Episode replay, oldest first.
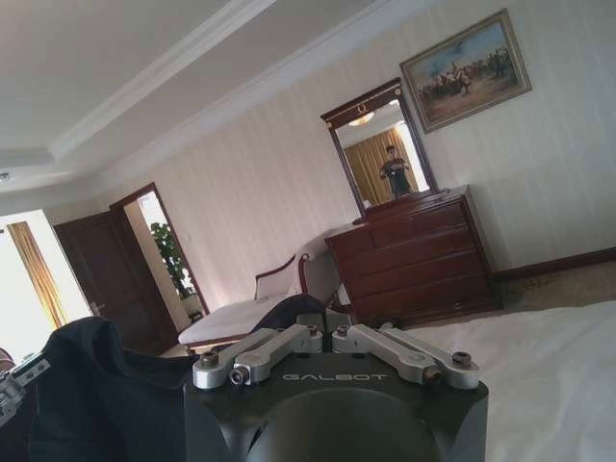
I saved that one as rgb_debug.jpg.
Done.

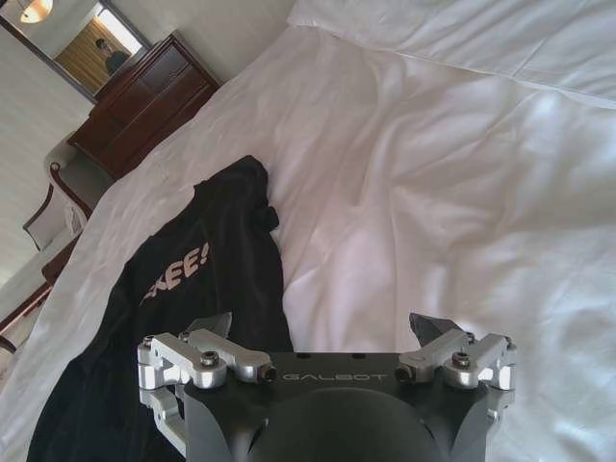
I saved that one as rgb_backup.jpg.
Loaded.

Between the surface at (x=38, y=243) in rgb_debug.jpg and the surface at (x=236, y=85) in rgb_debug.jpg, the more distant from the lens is the surface at (x=38, y=243) in rgb_debug.jpg.
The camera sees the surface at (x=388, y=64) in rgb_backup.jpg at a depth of 0.65 metres.
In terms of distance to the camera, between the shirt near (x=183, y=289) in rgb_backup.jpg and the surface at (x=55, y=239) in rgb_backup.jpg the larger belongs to the surface at (x=55, y=239) in rgb_backup.jpg.
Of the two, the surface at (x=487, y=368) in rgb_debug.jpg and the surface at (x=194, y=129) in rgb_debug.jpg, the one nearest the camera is the surface at (x=487, y=368) in rgb_debug.jpg.
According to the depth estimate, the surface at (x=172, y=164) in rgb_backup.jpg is 1.20 metres from the camera.
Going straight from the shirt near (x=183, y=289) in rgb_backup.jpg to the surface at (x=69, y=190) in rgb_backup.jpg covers 2.71 metres.
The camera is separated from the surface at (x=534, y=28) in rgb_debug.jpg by 2.61 metres.
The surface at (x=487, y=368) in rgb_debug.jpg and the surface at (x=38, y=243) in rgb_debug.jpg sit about 5.11 metres from each other.
